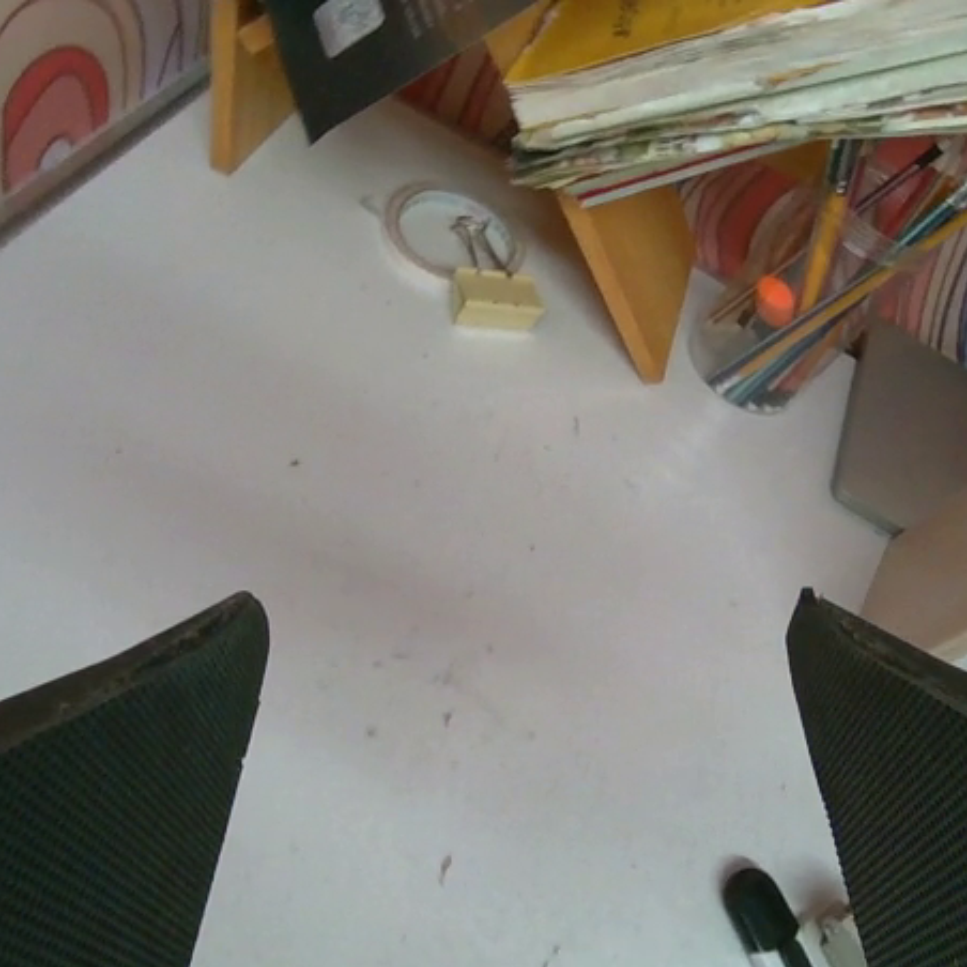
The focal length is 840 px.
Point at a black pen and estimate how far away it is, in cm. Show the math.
Position in the image: (760, 914)
Endpoints: (751, 963), (797, 940)
Size in the image = √((797 - 751)² + (963 - 940)²) = 51 px
True size ≈ 2.3 cm
Distance = focal length · true size / size in the image = 840 · 2.3 / 51 = 37.9 cm
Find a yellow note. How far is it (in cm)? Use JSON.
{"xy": [585, 33], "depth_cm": 39.7}
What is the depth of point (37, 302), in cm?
41.3
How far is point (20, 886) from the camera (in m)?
0.077
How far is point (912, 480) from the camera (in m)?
0.572
